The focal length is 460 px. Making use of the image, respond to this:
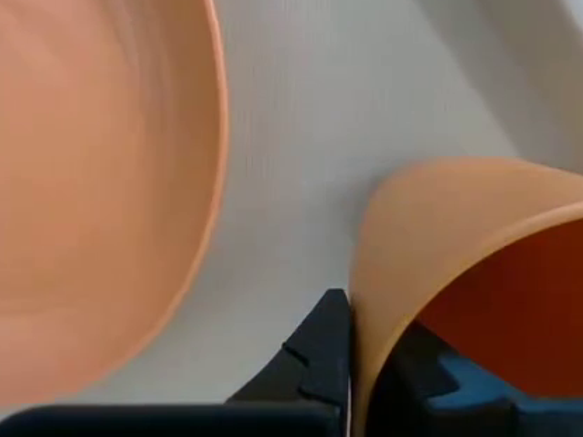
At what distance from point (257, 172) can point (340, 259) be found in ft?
0.156

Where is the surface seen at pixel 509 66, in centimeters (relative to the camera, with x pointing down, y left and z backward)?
(-5.1, -7.3, -15.1)

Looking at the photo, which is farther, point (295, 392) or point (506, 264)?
point (506, 264)

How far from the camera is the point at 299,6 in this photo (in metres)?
0.157

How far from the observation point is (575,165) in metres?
0.153

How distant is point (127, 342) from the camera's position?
18.3 cm

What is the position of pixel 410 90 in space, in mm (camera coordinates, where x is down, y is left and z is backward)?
(-45, -42, -160)

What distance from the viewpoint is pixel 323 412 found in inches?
1.39

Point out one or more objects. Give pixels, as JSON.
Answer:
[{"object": "orange-yellow cup", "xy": [527, 243]}]

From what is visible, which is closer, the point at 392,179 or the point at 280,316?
the point at 392,179

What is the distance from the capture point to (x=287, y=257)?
186mm

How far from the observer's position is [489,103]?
157mm

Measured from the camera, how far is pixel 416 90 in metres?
0.159

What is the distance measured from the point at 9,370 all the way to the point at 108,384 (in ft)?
0.141

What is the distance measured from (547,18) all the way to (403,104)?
0.050m

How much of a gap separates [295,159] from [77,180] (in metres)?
0.088

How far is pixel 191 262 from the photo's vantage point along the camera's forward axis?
171 millimetres
